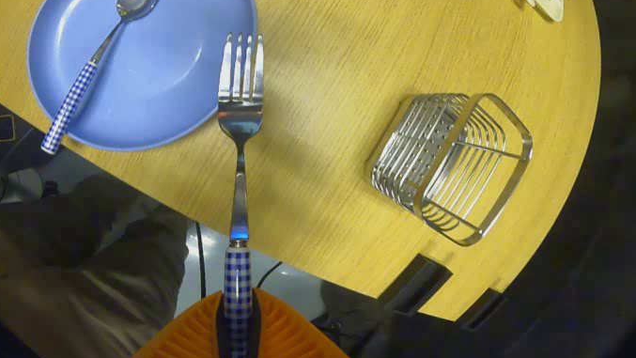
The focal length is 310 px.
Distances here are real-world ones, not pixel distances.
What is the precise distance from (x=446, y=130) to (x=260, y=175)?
0.157 m

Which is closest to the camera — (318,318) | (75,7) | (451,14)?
(75,7)

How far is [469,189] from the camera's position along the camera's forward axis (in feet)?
1.031

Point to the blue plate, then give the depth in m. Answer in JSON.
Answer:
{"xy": [187, 67], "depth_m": 0.215}

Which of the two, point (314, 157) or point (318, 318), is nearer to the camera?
point (314, 157)

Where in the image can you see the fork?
[240,103]

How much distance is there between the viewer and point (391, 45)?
0.257 metres

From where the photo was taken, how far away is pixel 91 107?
7.71 inches

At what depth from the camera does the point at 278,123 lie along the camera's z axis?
0.253 meters

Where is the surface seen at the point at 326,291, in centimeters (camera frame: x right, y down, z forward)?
(5.9, 56.7, 128.7)

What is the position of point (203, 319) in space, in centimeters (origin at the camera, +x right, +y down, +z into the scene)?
(-4.2, 6.6, 10.6)

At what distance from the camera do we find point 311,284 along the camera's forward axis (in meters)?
1.273

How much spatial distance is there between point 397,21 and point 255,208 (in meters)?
0.244

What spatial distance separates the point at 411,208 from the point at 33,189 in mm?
1313

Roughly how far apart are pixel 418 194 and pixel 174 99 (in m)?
0.196

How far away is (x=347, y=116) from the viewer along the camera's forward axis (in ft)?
0.869

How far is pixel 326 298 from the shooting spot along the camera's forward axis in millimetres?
1300

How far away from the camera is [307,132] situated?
260 millimetres

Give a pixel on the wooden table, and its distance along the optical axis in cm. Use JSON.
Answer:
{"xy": [346, 10], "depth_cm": 24.0}

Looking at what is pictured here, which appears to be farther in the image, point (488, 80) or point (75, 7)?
point (488, 80)
